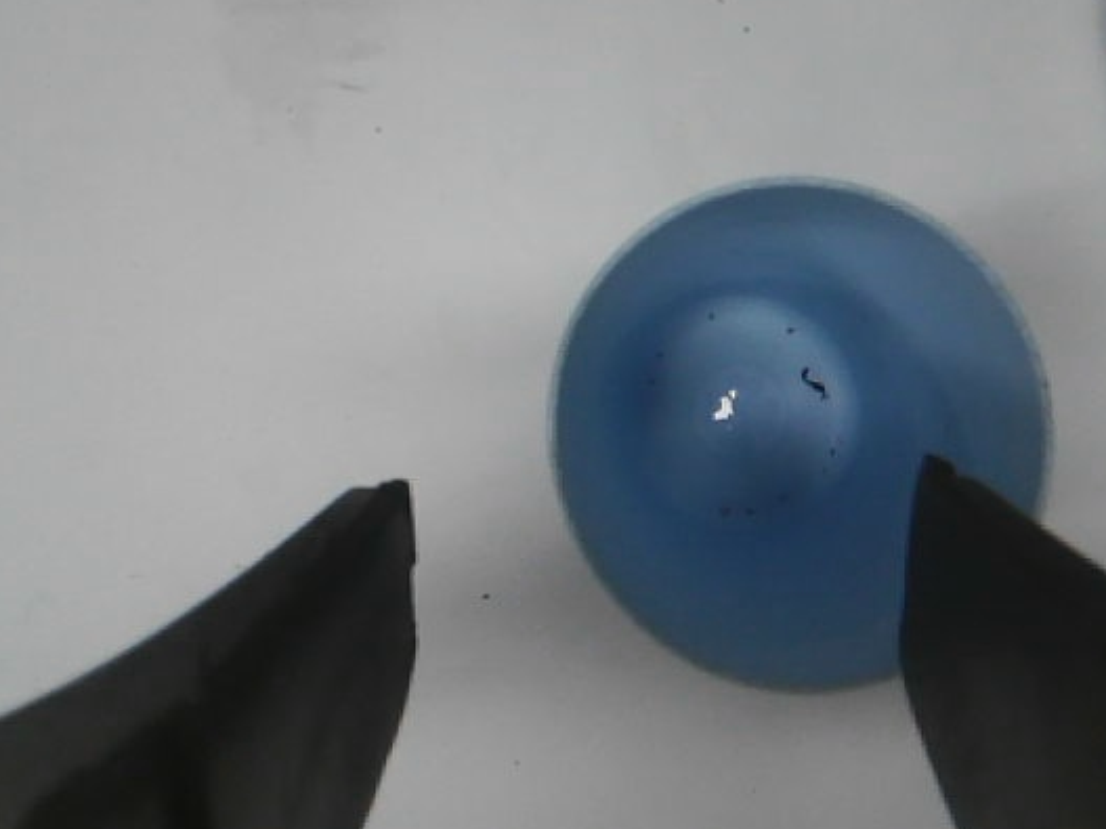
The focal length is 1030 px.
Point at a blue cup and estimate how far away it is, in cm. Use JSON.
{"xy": [792, 341], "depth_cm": 23.5}
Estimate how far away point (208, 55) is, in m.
0.237
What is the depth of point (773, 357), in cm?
23.5
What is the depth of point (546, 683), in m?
0.228
